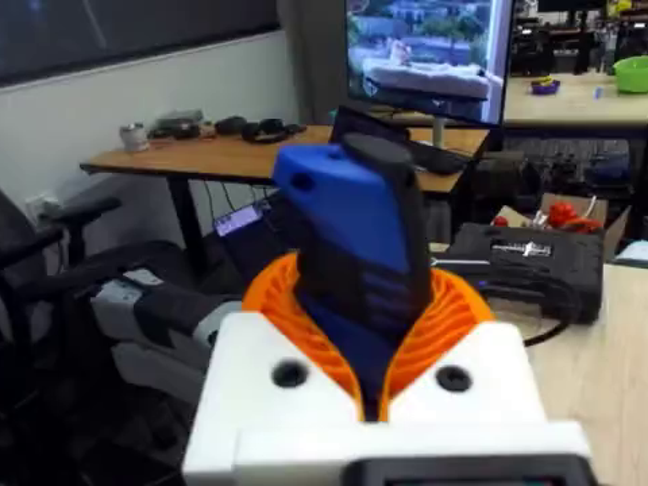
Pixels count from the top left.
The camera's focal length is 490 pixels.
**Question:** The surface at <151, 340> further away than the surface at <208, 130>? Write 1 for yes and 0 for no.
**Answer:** 0

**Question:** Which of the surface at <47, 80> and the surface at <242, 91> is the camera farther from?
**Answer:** The surface at <242, 91>.

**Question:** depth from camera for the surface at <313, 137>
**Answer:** Roughly 2.04 m.

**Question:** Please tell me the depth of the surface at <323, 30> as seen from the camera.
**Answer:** Roughly 3.27 m.

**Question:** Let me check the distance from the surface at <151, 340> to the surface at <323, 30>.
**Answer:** Roughly 3.16 m.

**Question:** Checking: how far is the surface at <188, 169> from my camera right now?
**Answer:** Roughly 1.89 m.

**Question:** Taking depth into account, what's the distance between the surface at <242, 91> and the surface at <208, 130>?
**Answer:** Roughly 0.89 m.

